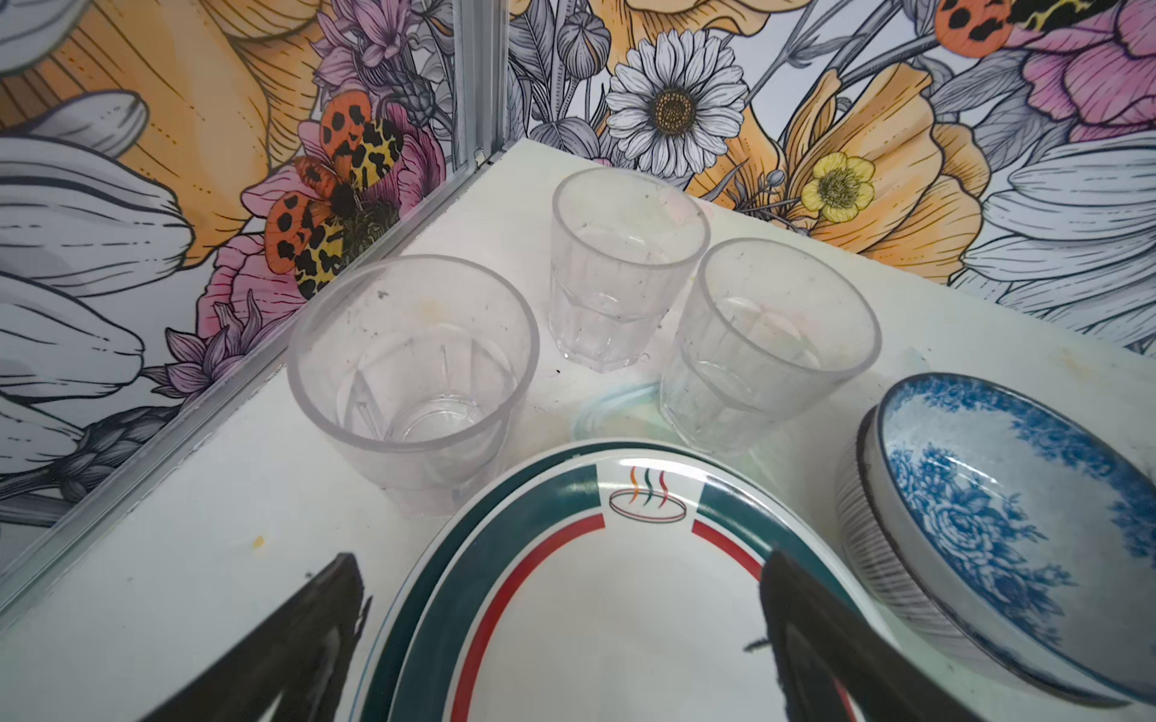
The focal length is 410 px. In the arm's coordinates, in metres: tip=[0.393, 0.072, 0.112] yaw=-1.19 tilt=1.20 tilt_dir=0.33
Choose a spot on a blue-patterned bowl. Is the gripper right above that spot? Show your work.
Blue-patterned bowl: pixel (1001, 518)
Spot straight below the gripper: (532, 638)
Gap right in the picture ≈ 0.222 m
Gap up in the picture ≈ 0.045 m
Picture right, in the arm's axes = (cos(yaw), sin(yaw)) = (cos(-1.19), sin(-1.19)) = (0.372, -0.928)
Picture up, in the arm's axes = (-sin(yaw), cos(yaw)) = (0.928, 0.372)
Move = gap right * picture right + gap up * picture up = 0.222 * (0.372, -0.928) + 0.045 * (0.928, 0.372) = (0.124, -0.189) m
Goal = tip + move = (0.393, 0.072) + (0.124, -0.189) = (0.517, -0.117) m
Length of the move = sqrt(0.124^2 + (-0.189)^2) = 0.226 m
Lined up (within 0.02 m)? 0.226 >= 0.02, so no
